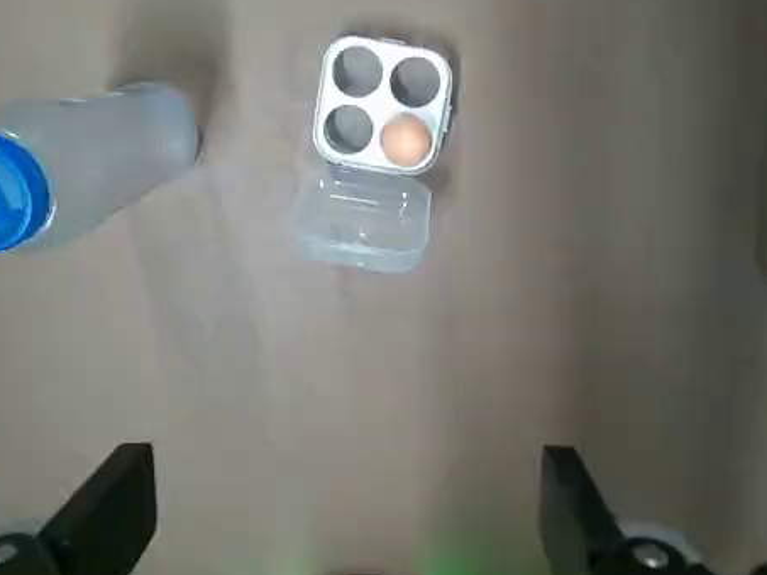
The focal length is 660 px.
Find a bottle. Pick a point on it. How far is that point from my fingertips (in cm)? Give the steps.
Where the fingertips would meet: pixel (352, 455), depth ≈ 15.6 cm
Bottle: pixel (33, 173), depth ≈ 35.0 cm
Ahead = object depth - fingertip depth = 35.0 - 15.6 = 19.4 cm
Right of the fingertips ≈ -18.2 cm
Down from the fingertips ≈ -8.8 cm
Total distance = √(ahead² + right² + down²) = √(19.4² + (-18.2)² + (-8.8)²) = 28.0 cm
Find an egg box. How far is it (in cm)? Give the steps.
Location: (386, 88)
Opposite edges: (374, 171), (393, 39)
Size in pixels = √((393 - 374)² + (171 - 39)²) = 133 px
Real size ≈ 10.6 cm
Depth = focal length × real size / size in pixels = 660 × 10.6 / 133 = 52.6 cm
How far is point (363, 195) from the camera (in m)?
0.55
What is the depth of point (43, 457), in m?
0.68
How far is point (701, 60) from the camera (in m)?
0.54
